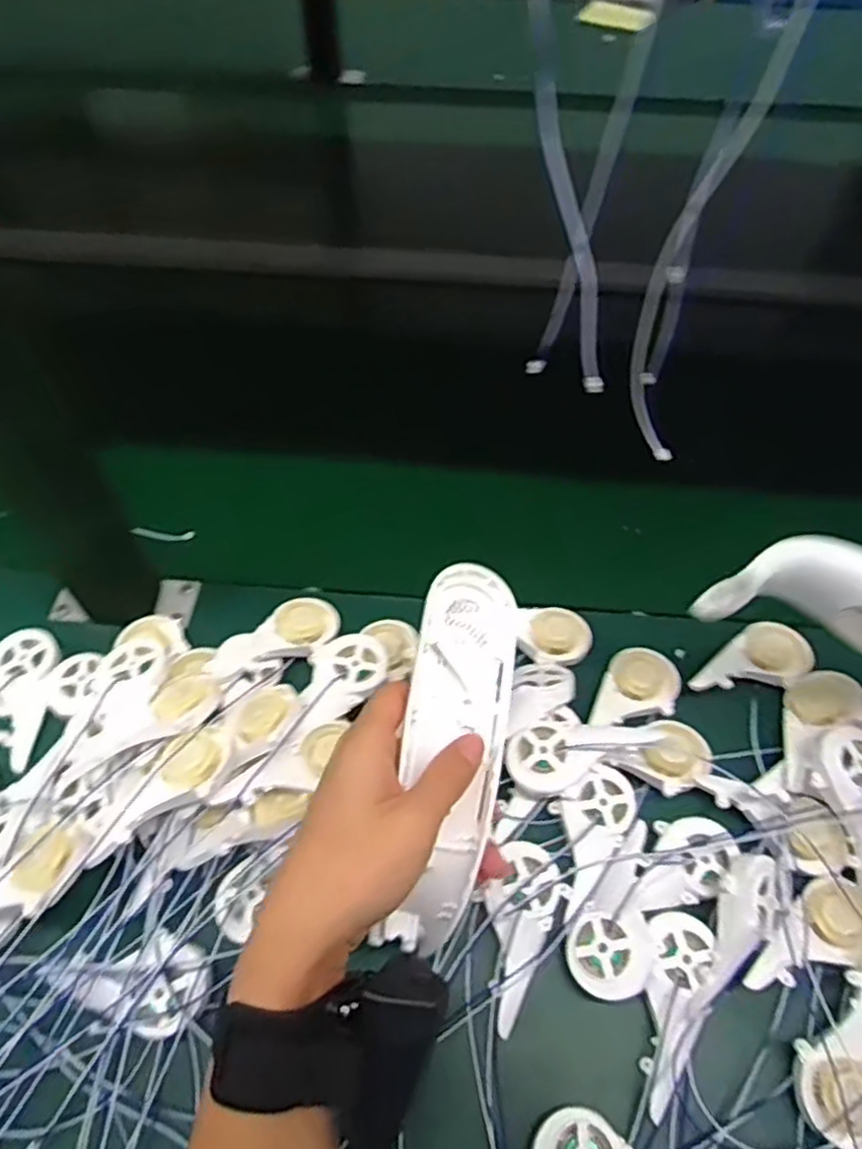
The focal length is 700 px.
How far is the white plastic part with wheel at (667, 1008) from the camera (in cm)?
36.5
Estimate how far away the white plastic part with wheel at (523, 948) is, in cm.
38.9
